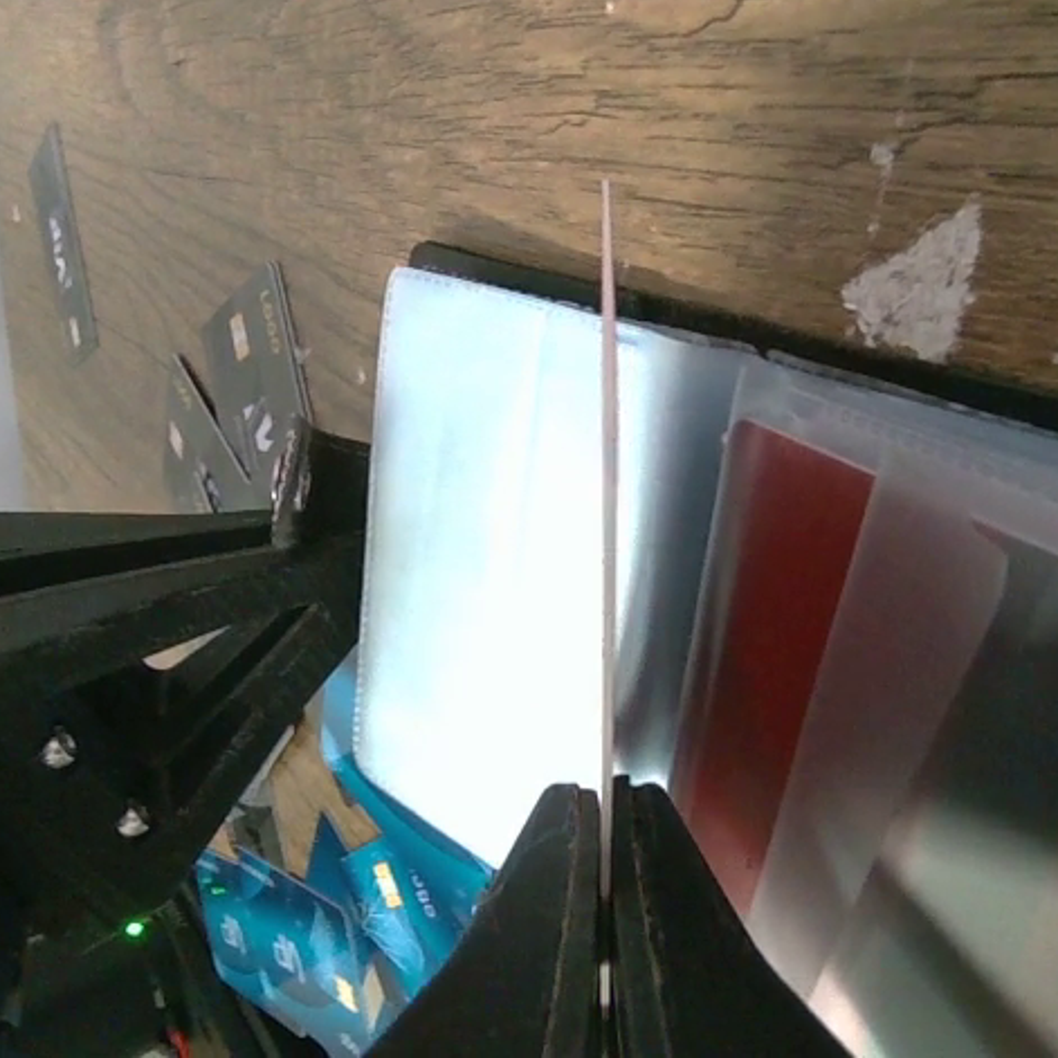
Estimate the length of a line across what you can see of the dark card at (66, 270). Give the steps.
Physical size ≈ 8.8 cm
Opposite edges: (41, 142), (83, 358)
Apparent size = sqrt((83 - 41)^2 + (358 - 142)^2) = 220 px
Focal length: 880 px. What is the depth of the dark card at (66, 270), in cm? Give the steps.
Depth = focal length * physical size / apparent size = 880 * 8.8 / 220 = 35.2 cm
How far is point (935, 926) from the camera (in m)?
0.088
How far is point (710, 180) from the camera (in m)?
0.108
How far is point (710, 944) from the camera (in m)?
0.061
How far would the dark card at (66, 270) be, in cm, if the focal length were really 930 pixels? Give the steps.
Depth = focal length * physical size / apparent size = 930 * 8.8 / 220 = 37.2 cm
